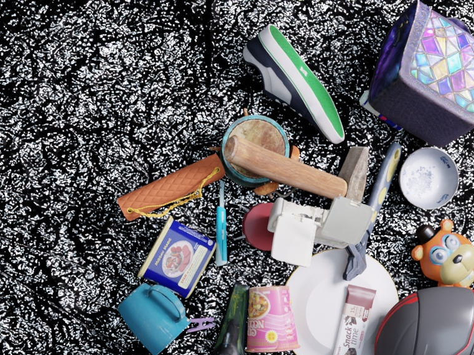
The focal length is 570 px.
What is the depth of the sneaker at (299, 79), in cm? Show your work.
Opposite edges: (253, 37), (337, 144)
True size parallel to the image plane ≈ 23.8 cm
Apparent size = √((337 − 253)² + (144 − 37)²) = 136 px
Distance = focal length × true size ÷ apparent size = 570 × 23.8 ÷ 136 = 99.8 cm
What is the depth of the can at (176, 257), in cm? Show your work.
Opposite edges: (194, 230), (163, 285)
True size parallel to the image plane ≈ 10.9 cm
Apparent size = √((194 − 163)² + (285 − 230)²) = 63 px
Distance = focal length × true size ÷ apparent size = 570 × 10.9 ÷ 63 = 98.6 cm
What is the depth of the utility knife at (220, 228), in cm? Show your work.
Opposite edges: (221, 180), (221, 265)
True size parallel to the image plane ≈ 15.1 cm
Apparent size = 265 − 180 = 85 px
Distance = focal length × true size ÷ apparent size = 570 × 15.1 ÷ 85 = 101.3 cm
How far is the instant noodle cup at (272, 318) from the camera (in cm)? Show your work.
Opposite edges: (272, 285), (272, 352)
True size parallel to the image plane ≈ 11.6 cm
Apparent size = 352 − 285 = 67 px
Distance = focal length × true size ÷ apparent size = 570 × 11.6 ÷ 67 = 98.7 cm
